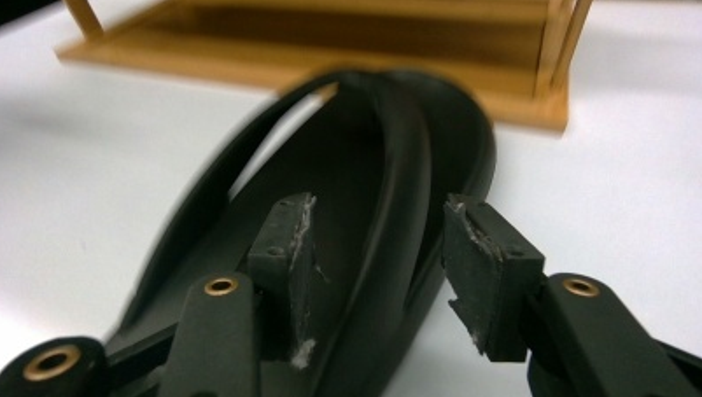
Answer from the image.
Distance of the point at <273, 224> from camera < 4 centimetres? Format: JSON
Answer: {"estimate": false}
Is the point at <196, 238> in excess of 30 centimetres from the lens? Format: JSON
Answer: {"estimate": false}
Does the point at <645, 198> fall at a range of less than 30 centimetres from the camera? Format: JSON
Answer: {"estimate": true}
